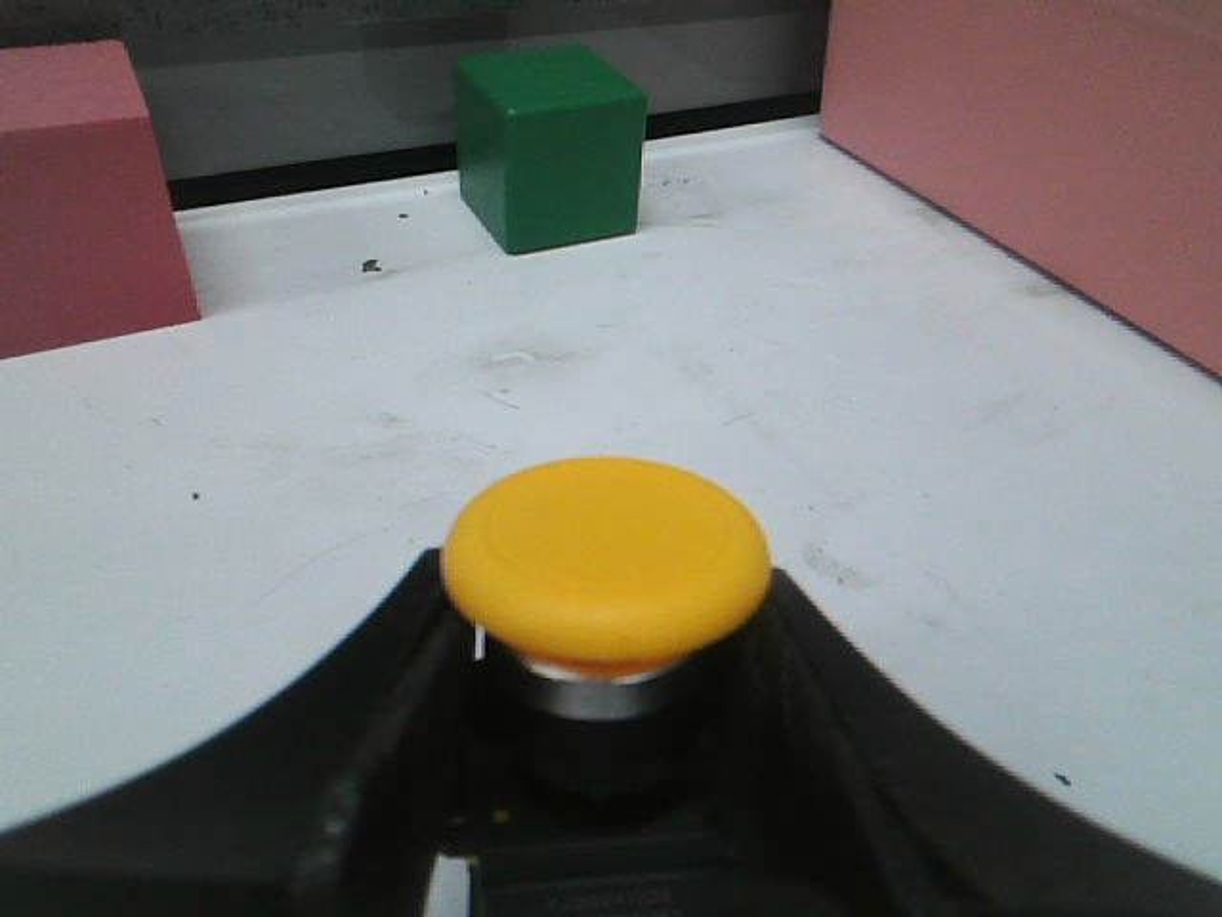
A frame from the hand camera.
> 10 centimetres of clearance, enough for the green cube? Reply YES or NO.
YES.
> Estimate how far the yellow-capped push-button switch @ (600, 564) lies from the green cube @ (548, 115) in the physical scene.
Roughly 21.4 centimetres.
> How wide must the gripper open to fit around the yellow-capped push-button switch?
Roughly 3.7 centimetres.
